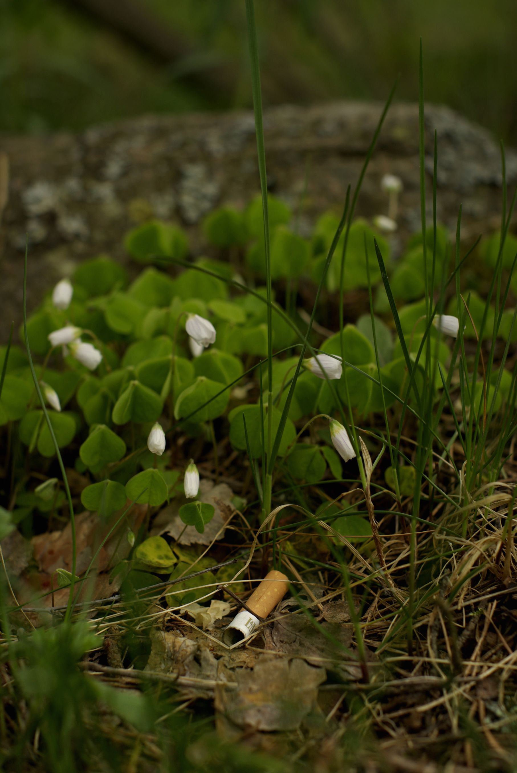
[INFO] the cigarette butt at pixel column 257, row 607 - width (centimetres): 0.8
